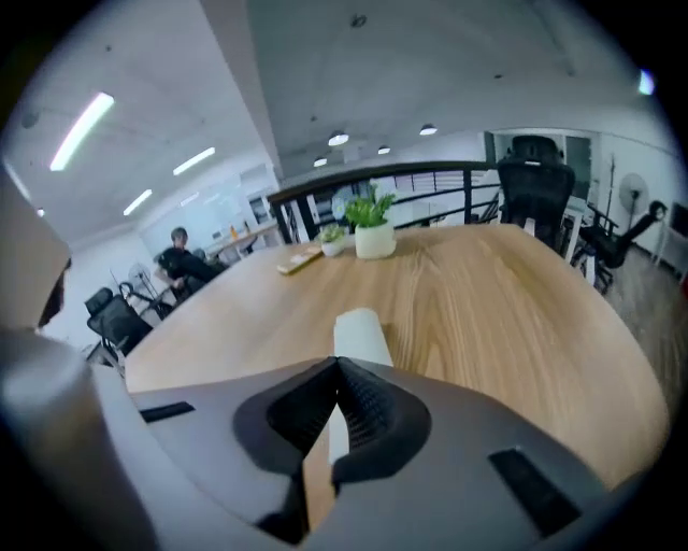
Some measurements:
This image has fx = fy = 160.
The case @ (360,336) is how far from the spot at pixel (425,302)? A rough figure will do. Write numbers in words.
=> fourteen centimetres
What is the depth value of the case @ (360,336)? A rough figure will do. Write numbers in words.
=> sixteen centimetres
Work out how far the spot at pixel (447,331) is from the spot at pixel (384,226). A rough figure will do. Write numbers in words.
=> twenty-seven centimetres
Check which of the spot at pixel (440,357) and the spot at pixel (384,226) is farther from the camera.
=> the spot at pixel (384,226)
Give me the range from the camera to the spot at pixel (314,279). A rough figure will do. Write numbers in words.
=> forty centimetres
